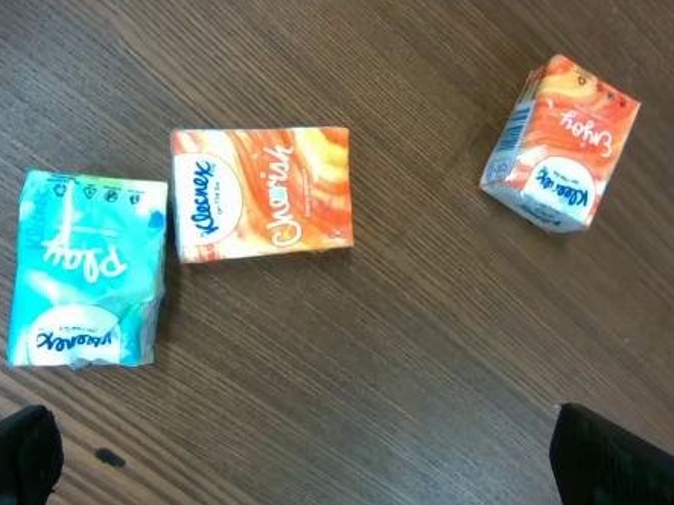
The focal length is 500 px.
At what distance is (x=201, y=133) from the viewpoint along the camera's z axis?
0.622 feet

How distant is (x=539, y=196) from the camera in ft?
0.790

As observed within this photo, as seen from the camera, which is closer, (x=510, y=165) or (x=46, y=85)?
(x=46, y=85)

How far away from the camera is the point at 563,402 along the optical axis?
28.1 cm

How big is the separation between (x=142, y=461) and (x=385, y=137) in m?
0.187

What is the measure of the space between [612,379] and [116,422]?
0.880ft

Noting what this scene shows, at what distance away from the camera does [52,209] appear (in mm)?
165

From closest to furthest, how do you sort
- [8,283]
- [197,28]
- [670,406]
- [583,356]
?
[8,283]
[197,28]
[583,356]
[670,406]

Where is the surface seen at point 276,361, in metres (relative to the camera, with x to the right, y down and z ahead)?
(-0.029, 0.050, 0.228)

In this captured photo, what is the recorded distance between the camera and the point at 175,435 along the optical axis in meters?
0.213

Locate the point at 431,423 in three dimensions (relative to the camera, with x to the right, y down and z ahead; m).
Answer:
(0.048, 0.087, 0.254)

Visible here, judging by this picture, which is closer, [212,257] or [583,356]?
[212,257]

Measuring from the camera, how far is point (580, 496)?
8.8cm

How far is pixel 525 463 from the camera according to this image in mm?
273

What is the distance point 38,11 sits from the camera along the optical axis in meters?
0.195

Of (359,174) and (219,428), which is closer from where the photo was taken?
(219,428)

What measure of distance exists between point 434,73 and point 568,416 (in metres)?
0.202

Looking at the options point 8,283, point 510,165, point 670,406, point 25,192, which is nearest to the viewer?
point 25,192

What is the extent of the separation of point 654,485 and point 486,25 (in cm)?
24.9

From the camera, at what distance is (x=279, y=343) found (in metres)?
0.228

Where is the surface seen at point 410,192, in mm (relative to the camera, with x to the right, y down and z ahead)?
(36, -30, 250)

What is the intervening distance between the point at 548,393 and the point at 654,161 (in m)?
0.152

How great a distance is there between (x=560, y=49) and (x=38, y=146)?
26.9cm
